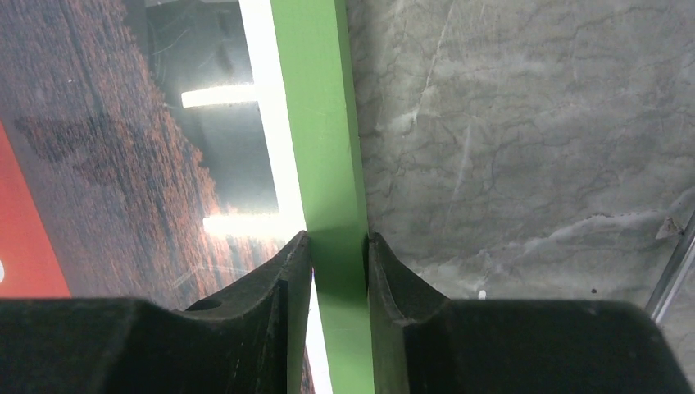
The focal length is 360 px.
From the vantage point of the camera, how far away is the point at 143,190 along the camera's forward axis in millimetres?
169

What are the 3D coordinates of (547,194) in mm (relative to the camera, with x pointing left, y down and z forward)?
(-75, 0, 137)

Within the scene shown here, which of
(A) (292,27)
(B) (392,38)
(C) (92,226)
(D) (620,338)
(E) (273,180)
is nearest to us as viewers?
(D) (620,338)

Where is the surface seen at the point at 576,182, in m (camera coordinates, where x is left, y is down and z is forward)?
(-0.084, -0.005, 0.133)

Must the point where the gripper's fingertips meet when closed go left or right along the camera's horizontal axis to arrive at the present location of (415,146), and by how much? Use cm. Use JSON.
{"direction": "right", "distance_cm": 3.0}

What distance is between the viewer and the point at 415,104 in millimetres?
136

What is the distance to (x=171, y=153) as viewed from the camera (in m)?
0.161

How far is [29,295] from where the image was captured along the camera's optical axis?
206mm

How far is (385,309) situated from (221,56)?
0.400 ft

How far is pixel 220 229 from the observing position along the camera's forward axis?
0.169 meters

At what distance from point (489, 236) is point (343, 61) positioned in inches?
3.55

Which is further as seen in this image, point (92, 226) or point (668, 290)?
point (92, 226)

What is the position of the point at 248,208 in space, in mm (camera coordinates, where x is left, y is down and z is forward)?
(48, 6, 162)

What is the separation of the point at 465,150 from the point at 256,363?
0.107 meters

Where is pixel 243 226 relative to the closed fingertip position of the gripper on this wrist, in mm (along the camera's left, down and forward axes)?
(46, -4, 17)

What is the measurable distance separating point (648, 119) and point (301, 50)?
4.78 inches

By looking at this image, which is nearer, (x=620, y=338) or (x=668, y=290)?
(x=620, y=338)

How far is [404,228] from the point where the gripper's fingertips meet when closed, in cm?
2.8

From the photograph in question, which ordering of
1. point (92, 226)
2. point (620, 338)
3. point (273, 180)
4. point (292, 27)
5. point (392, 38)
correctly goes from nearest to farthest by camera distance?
point (620, 338) → point (292, 27) → point (392, 38) → point (273, 180) → point (92, 226)

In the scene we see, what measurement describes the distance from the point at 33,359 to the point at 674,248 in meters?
0.182

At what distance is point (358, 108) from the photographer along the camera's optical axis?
140 mm

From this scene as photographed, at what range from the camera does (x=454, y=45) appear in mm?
127

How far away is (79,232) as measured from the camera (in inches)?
7.25

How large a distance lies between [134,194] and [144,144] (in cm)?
2.6

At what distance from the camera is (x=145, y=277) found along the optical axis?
0.186 m

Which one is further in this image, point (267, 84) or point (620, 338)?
point (267, 84)

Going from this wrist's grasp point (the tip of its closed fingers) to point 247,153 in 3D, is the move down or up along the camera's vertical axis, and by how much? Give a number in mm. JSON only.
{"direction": "up", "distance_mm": 37}
